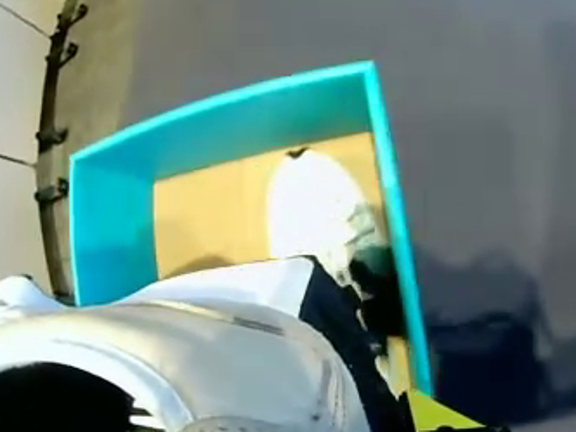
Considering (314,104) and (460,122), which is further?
(460,122)

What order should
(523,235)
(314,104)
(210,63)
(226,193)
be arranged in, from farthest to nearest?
(210,63) > (226,193) > (523,235) > (314,104)

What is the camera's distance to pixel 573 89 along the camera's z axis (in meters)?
0.332

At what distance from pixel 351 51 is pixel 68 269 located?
1.599 meters

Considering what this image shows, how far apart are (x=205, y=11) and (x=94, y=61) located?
155.4 centimetres

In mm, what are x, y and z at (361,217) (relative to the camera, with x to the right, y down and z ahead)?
(62, 1, 306)

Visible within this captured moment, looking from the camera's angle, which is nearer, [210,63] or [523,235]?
[523,235]

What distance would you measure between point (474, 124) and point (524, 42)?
0.148 meters

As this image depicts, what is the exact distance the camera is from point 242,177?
1.373 ft

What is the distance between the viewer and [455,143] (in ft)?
1.199

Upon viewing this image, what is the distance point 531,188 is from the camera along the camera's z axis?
0.336 meters

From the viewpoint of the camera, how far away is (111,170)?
1.236 feet

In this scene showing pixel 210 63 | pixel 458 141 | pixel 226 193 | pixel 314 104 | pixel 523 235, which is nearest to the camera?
pixel 314 104

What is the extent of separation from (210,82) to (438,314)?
0.397m

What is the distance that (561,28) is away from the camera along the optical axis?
343mm

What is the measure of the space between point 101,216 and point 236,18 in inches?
12.46

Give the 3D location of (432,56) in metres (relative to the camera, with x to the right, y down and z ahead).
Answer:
(0.162, -0.195, 0.385)

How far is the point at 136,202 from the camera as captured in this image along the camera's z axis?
1.363 feet

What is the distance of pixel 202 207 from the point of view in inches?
16.82

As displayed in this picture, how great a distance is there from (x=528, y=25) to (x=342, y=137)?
297 mm

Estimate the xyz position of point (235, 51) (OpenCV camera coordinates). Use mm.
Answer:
(-79, -219, 456)

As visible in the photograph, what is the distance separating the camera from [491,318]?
0.331 m

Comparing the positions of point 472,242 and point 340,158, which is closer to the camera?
point 472,242
